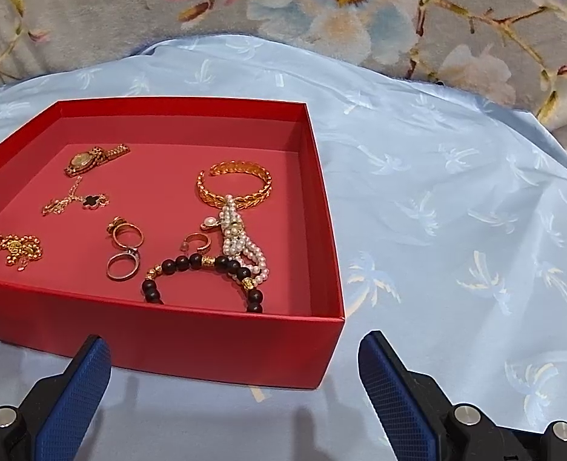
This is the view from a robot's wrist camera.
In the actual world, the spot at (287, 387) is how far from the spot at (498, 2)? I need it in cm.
50.8cm

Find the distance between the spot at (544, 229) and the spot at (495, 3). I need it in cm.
They're about 30.2cm apart.

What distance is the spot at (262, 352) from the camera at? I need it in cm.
14.0cm or so.

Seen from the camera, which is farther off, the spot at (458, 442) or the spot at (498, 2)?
That's the spot at (498, 2).

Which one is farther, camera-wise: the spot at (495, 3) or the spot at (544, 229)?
The spot at (495, 3), I'd say.

